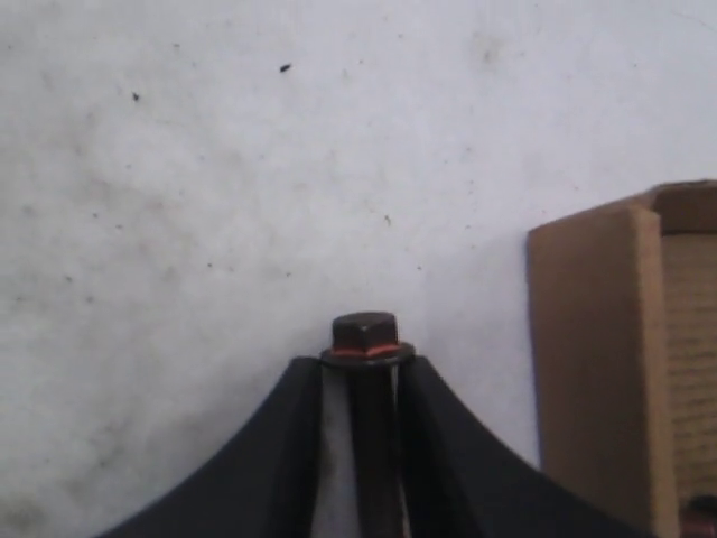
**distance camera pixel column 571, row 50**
It's 14.8 centimeters away.

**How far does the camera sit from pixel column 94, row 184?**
Looks like 11.4 centimeters.

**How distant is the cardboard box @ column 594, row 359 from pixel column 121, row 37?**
About 12.2 centimeters.

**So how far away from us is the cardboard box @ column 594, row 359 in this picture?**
Approximately 11.9 centimeters.

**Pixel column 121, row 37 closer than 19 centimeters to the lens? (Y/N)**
Y

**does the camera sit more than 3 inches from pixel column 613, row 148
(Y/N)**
Y

